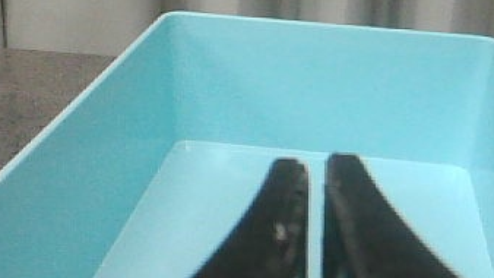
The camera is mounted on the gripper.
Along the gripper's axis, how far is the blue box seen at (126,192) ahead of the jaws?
10.9 in
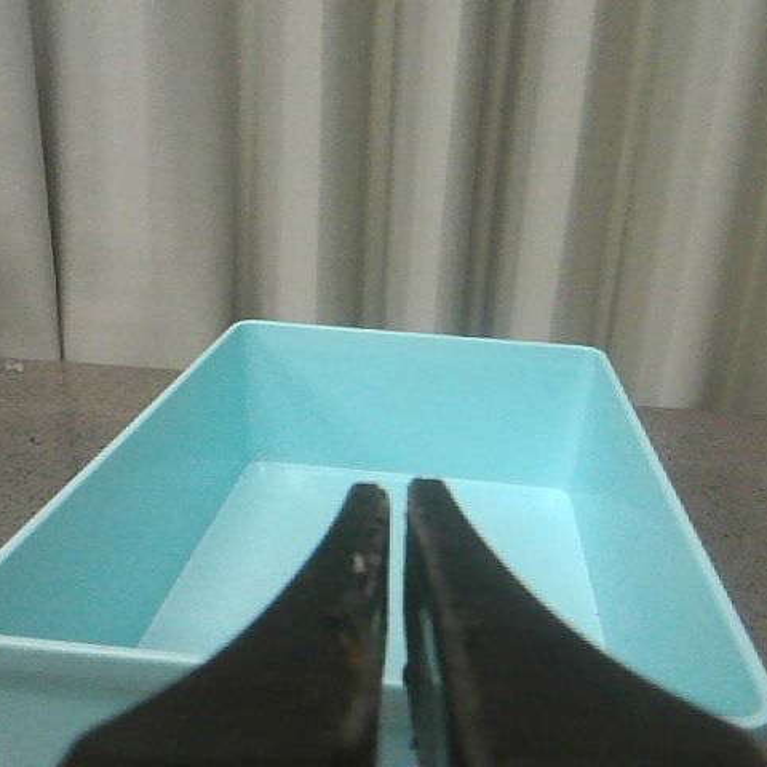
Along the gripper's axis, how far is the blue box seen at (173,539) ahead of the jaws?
9.7 in
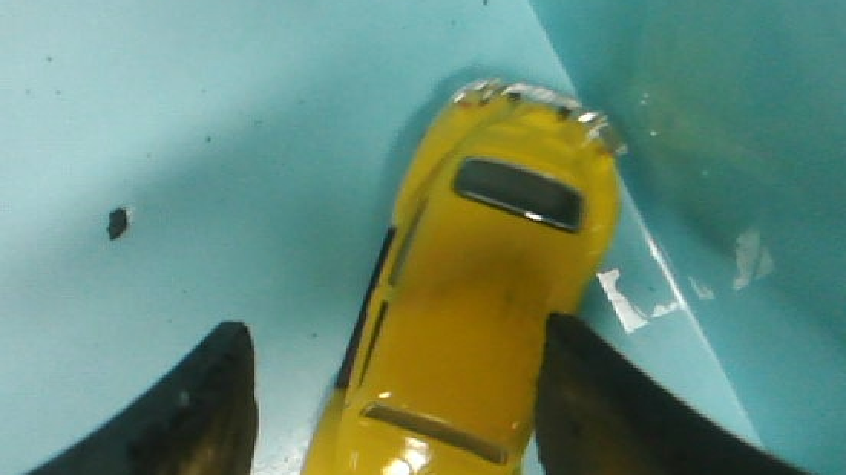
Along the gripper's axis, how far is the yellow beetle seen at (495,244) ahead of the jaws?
1.3 in
